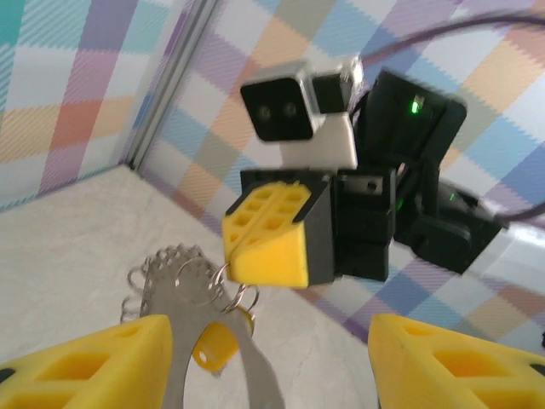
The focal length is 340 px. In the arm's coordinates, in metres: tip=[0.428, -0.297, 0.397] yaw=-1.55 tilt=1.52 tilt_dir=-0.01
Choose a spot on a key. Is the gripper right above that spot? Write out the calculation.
Key: pixel (216, 347)
Spot straight below the gripper: below the picture
Gap right in the picture ≈ 0.015 m
Gap up in the picture ≈ 0.056 m
Picture right, in the arm's axes = (cos(yaw), sin(yaw)) = (cos(-1.55), sin(-1.55)) = (0.021, -1.000)
Picture up, in the arm's axes = (-sin(yaw), cos(yaw)) = (1.000, 0.021)
Move = gap right × picture right + gap up × picture up = 0.015 × (0.021, -1.000) + 0.056 × (1.000, 0.021) = (0.056, -0.014) m
Goal = tip + move = (0.428, -0.297) + (0.056, -0.014) = (0.484, -0.311) m
Length of the move = √(0.056² + (-0.014)²) = 0.058 m
Lined up (within 0.02 m)? 0.058 ≥ 0.02, so no
